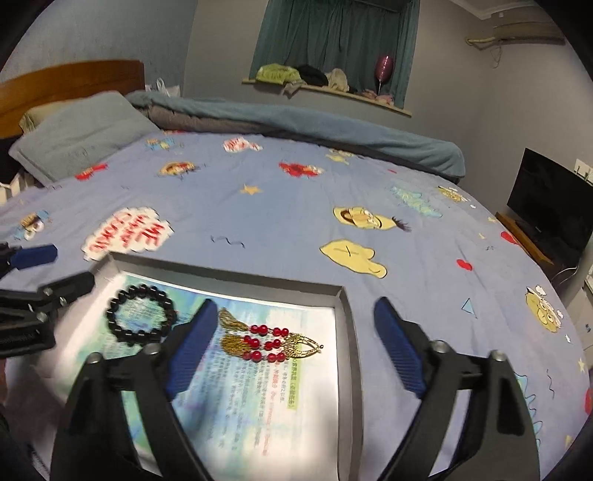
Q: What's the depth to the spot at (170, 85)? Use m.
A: About 1.503 m.
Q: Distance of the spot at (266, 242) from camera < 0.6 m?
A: Yep.
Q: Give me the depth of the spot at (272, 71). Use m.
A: About 1.647 m.
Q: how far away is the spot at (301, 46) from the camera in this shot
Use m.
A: About 1.869 m.
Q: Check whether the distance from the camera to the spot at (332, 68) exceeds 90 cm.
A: Yep.
